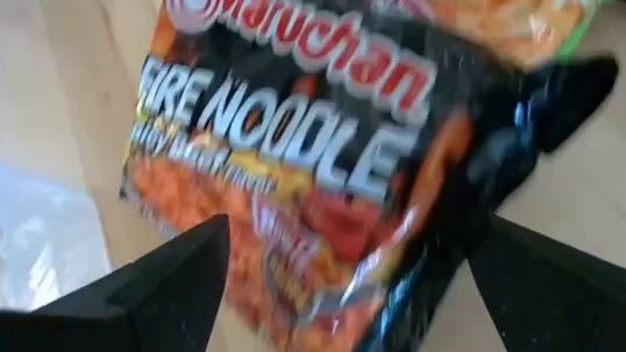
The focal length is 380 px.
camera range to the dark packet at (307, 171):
4.2 inches.
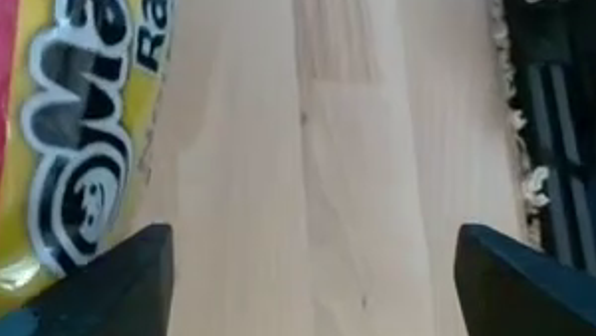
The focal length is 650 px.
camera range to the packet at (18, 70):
3.3 inches.
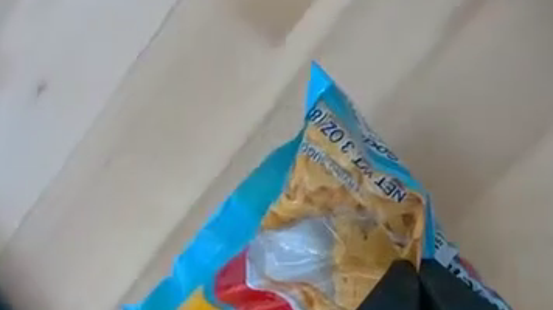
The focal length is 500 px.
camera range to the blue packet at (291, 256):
5.0 inches.
